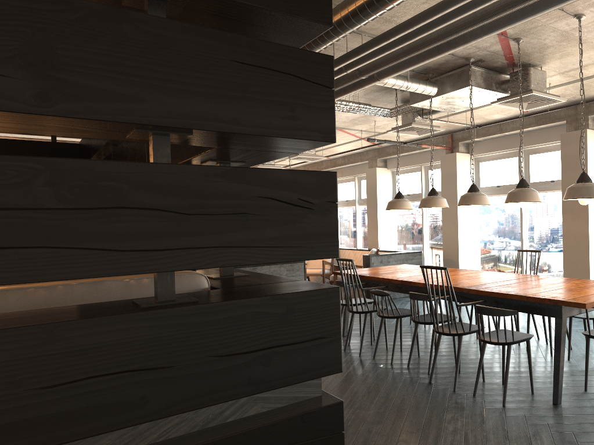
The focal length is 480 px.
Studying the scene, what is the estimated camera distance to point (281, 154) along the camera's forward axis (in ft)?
6.45

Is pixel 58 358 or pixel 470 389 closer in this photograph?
pixel 58 358

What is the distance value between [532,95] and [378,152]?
655 cm

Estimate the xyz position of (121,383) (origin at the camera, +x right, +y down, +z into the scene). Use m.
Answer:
(-0.42, 0.41, 1.41)

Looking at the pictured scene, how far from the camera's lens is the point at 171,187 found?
4.78 ft

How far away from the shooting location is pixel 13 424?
4.34ft

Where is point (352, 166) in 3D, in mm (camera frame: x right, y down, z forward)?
(1403, -1454, 12786)

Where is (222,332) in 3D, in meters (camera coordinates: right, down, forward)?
(-0.20, 0.31, 1.50)

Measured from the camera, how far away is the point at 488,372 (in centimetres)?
410

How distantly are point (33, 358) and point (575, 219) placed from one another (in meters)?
6.69

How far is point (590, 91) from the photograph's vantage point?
5667mm

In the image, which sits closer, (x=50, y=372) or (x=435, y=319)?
(x=50, y=372)

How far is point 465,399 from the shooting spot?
11.7 feet

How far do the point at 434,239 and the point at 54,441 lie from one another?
30.7 ft

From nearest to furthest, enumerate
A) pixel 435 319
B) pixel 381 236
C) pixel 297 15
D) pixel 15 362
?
pixel 15 362 < pixel 297 15 < pixel 435 319 < pixel 381 236

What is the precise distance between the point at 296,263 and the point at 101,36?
6660 mm

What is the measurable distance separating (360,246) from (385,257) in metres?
4.17

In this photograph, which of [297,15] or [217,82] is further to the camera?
[297,15]

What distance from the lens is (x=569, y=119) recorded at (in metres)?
6.42

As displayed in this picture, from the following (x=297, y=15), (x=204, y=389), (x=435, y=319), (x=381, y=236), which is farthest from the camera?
(x=381, y=236)

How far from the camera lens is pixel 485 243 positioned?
28.4ft

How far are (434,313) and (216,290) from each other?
279 cm

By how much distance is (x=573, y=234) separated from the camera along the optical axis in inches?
248
